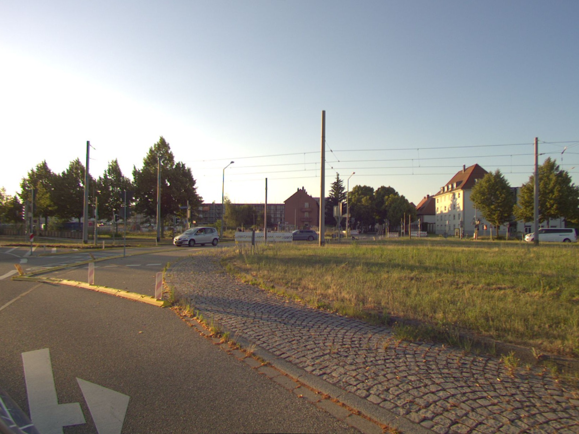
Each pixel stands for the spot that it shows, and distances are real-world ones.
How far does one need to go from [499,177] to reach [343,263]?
66.3 meters

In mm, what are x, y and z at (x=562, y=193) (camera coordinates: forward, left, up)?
(51391, -38293, 3209)

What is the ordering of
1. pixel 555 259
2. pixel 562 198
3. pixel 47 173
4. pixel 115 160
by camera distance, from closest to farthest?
pixel 555 259
pixel 562 198
pixel 115 160
pixel 47 173

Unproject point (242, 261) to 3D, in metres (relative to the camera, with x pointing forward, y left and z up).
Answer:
(12.18, 1.58, -1.47)

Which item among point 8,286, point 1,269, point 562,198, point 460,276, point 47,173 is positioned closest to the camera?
point 460,276

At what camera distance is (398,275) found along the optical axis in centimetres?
781

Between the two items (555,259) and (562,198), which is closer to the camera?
(555,259)

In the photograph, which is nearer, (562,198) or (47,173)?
(562,198)

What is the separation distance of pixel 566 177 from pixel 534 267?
5553 centimetres

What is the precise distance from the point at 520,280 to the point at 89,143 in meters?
32.5

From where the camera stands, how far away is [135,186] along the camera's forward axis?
2072 inches

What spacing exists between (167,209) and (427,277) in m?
53.1

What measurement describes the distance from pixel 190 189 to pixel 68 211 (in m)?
23.9

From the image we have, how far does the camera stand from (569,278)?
725cm

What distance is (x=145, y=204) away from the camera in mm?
53500

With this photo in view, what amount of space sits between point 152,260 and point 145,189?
3924 cm

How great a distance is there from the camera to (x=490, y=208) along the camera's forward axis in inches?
2554

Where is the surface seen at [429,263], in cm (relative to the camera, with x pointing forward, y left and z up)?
(1005, -386, -126)

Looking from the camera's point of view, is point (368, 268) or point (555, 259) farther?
point (555, 259)

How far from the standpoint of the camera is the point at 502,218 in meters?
66.1

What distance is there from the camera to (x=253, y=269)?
10.00m

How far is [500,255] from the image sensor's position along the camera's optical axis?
41.7 feet

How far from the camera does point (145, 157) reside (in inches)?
2135
